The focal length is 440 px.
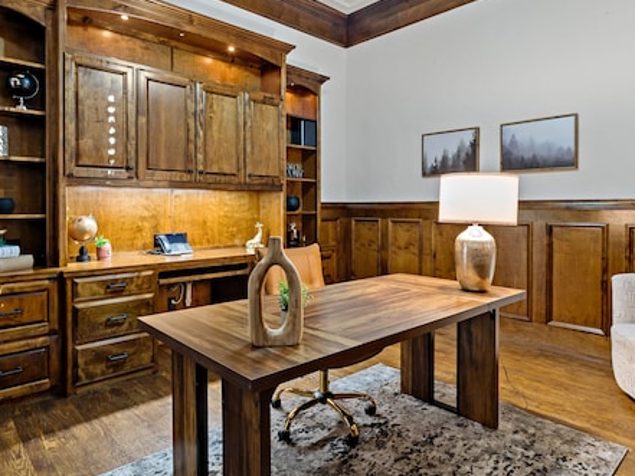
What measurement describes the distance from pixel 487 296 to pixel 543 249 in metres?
1.77

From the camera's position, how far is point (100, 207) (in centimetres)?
331

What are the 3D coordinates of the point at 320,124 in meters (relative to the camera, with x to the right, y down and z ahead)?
(0.02, -1.26, 4.75)

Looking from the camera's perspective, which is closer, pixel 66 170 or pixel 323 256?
pixel 66 170

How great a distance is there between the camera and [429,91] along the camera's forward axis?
439 cm

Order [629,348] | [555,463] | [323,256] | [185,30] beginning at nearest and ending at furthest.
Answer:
[555,463], [629,348], [185,30], [323,256]

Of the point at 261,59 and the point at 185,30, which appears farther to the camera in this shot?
the point at 261,59

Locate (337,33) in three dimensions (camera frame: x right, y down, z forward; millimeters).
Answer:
(230, -2400, 4980)

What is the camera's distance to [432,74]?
171 inches

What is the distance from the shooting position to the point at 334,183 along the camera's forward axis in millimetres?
5111

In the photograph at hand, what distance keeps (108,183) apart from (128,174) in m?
0.15

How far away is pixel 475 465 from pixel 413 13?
4.08 m

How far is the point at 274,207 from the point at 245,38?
1.53 metres

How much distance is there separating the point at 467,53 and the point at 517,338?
2626 mm

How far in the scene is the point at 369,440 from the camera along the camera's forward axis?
228 centimetres

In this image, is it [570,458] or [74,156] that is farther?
[74,156]

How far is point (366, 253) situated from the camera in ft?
16.4

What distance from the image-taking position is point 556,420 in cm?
253

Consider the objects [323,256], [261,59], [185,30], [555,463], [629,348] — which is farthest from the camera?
[323,256]

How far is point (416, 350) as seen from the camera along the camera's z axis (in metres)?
2.77

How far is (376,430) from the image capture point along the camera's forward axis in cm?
238

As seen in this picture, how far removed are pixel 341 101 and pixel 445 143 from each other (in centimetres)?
149

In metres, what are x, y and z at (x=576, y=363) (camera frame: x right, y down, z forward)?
(1.93, 0.93, 3.44)
